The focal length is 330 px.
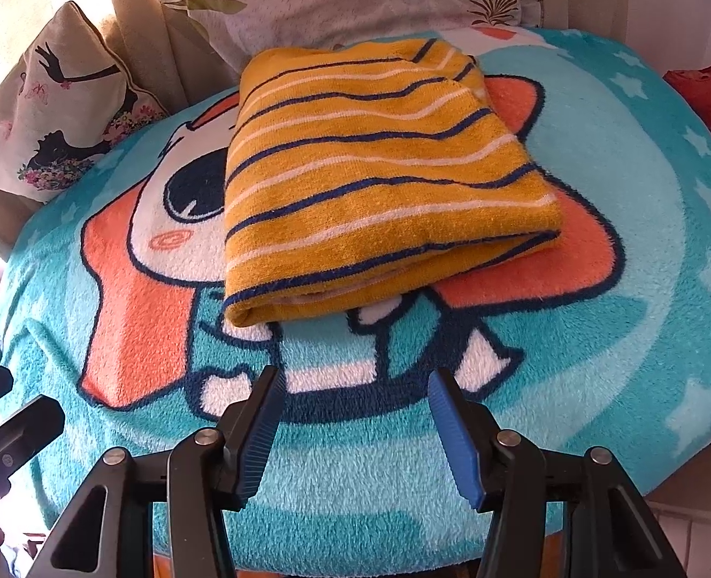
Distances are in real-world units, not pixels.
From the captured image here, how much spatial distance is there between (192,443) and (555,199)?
190mm

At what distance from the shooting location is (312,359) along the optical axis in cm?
18.4

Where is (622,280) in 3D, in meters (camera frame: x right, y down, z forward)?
(0.171, -0.005, 0.159)

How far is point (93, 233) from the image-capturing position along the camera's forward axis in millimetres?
298

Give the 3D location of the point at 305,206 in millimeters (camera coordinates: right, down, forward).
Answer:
(-26, -44, 170)

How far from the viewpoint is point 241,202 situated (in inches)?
7.21

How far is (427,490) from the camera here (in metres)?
0.140

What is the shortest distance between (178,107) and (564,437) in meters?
0.611

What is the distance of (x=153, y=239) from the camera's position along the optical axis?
0.842 ft

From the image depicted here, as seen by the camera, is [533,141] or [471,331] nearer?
[471,331]

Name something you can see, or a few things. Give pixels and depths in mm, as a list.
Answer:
- blanket [628, 346]: 143 mm

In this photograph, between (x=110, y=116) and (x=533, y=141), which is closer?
(x=533, y=141)

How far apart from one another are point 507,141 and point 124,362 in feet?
0.994

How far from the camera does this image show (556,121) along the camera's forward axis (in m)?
0.220

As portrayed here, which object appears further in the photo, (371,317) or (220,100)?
(220,100)

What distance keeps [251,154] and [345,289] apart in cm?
10.3

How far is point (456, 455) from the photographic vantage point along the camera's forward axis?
0.079 meters

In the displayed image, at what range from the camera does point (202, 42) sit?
32.0cm
